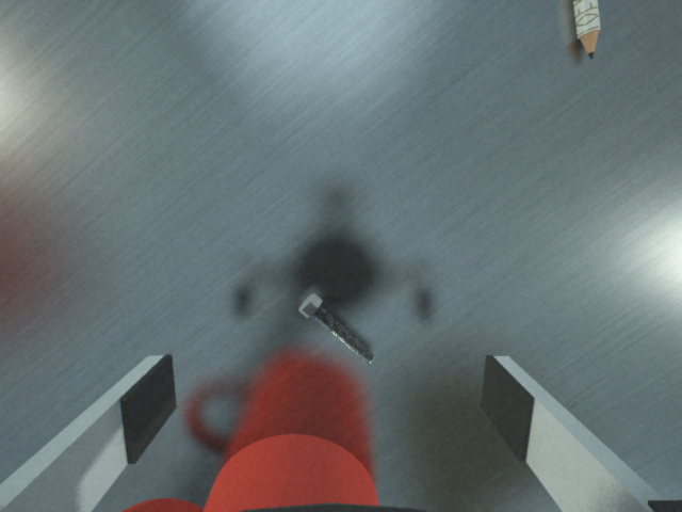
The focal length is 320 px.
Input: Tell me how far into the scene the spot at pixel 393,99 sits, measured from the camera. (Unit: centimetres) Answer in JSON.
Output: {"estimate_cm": 13.5}
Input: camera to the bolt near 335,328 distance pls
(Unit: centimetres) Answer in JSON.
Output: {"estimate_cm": 14.6}
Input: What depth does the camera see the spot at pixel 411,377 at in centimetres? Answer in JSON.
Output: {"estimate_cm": 15.8}
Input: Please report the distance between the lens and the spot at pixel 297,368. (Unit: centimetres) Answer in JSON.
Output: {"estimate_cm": 15.6}
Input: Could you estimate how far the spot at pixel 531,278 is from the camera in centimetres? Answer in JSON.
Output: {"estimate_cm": 15.0}
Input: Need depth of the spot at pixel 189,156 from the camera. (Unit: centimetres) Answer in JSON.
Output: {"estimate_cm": 13.8}
